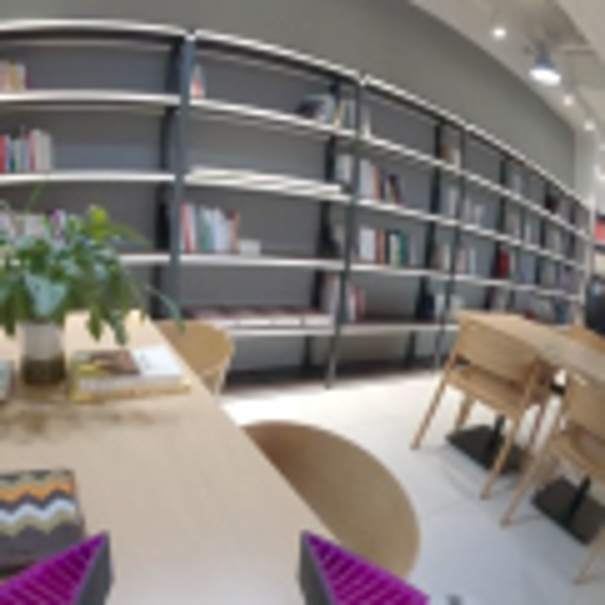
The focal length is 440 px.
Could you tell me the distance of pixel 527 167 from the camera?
3736mm

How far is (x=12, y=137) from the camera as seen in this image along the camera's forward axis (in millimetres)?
1727

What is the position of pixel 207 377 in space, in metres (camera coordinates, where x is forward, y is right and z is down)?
(1.025, -0.226, 0.179)

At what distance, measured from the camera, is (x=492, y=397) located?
6.351ft

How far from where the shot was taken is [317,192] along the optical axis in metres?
2.49

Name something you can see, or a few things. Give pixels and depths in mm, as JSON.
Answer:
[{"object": "bookshelves", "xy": [142, 162], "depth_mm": 2166}]

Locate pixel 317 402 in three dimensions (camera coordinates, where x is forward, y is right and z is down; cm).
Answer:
(266.3, 10.4, 60.7)

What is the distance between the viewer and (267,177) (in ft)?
7.54

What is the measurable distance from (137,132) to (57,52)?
662mm

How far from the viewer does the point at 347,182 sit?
8.572ft

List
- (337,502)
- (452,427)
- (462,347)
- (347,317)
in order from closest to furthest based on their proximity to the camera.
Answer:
(337,502) < (462,347) < (452,427) < (347,317)

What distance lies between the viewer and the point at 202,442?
65.9 centimetres

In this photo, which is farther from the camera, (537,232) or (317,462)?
(537,232)

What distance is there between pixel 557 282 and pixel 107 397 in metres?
5.32

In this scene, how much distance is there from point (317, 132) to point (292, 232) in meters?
0.66

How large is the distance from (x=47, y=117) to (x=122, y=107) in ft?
1.30

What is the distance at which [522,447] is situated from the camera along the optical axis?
2356 millimetres

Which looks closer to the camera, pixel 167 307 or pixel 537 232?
pixel 167 307
